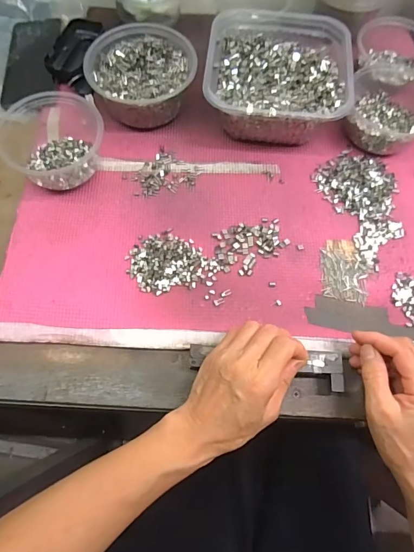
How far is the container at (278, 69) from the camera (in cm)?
48.6
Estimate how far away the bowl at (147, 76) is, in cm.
49.3
